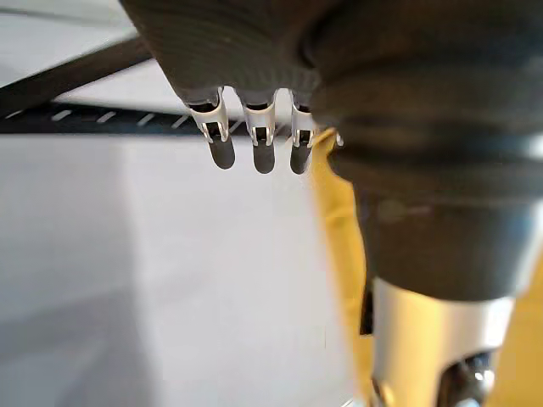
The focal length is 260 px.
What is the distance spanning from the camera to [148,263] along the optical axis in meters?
0.567

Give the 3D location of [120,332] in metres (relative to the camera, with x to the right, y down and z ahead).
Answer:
(-0.324, 0.246, 0.514)

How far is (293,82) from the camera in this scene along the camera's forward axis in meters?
0.076

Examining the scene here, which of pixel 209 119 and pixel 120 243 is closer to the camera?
pixel 209 119

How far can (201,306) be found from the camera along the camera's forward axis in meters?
0.620

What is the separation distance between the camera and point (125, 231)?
1.812ft

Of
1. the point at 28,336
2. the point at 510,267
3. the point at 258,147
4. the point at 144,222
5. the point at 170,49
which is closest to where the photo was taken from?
the point at 510,267

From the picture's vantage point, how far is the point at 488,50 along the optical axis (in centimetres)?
4.0

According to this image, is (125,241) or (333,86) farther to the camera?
(125,241)

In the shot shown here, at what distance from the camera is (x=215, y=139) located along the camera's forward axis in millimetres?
151

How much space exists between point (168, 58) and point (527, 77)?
0.076 meters

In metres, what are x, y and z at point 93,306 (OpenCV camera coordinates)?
(-0.365, 0.186, 0.495)

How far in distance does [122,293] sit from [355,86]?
620mm

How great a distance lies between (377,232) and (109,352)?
630 mm

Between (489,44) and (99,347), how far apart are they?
65.6cm

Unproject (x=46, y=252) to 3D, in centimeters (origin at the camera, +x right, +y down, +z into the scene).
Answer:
(-43.4, 7.6, 46.7)

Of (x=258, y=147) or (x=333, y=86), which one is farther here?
(x=258, y=147)

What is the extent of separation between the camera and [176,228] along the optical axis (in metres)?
0.617

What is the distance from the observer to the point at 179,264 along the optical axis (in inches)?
23.89

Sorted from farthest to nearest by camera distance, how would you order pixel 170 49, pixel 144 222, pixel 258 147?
pixel 144 222 > pixel 258 147 > pixel 170 49

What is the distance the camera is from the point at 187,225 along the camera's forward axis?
24.95 inches

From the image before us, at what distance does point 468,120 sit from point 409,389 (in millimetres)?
53
